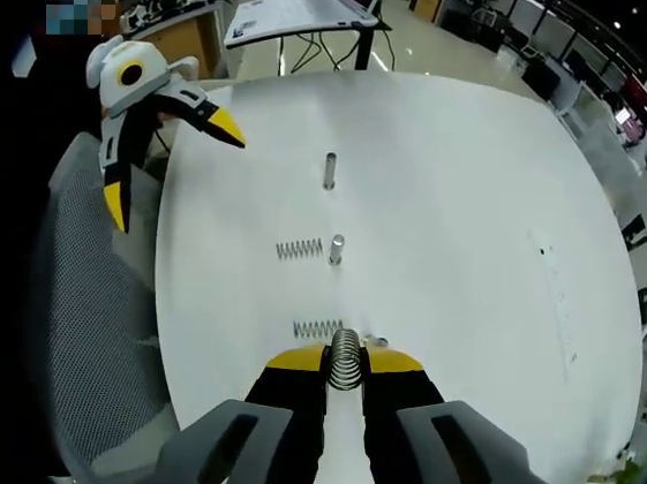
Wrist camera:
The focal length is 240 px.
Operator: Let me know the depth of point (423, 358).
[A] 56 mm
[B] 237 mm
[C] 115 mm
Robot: B
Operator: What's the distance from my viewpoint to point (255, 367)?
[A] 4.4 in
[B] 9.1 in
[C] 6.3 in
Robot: B
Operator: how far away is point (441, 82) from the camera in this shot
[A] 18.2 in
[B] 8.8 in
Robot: A
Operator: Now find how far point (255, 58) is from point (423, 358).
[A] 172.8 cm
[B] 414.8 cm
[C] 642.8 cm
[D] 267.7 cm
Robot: D
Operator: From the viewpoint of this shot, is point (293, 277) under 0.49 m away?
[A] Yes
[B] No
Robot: A
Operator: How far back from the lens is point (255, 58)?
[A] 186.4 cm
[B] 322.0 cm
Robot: A
